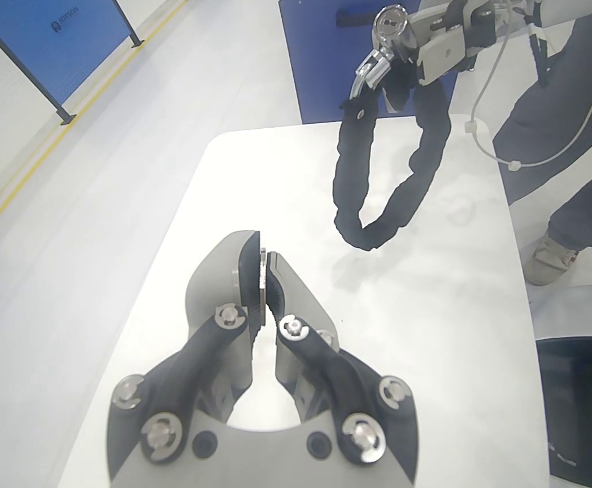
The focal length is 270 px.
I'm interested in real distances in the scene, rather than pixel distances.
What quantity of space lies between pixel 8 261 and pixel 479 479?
2.507 meters

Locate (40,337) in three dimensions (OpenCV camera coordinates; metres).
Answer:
(-1.325, 0.485, 1.213)

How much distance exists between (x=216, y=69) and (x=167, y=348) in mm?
2494

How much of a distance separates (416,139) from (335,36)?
336 millimetres

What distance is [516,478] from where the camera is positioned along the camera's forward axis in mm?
270

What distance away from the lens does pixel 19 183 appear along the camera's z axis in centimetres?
204.5

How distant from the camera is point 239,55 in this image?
7.512 feet

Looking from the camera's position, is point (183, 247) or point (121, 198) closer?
point (183, 247)

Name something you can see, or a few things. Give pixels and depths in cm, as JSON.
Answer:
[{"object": "key", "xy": [263, 277], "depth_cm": 11.7}]

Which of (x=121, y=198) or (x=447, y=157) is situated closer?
(x=447, y=157)

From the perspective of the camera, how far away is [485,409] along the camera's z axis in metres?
0.309

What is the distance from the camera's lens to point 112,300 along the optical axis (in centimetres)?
124.3

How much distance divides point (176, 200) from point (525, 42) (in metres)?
2.347

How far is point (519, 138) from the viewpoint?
0.729 metres

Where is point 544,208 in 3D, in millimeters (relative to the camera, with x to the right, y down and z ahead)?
(948, -136, 1096)

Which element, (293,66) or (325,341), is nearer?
(325,341)

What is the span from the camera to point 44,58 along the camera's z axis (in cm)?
209.7

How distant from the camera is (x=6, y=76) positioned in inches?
73.00
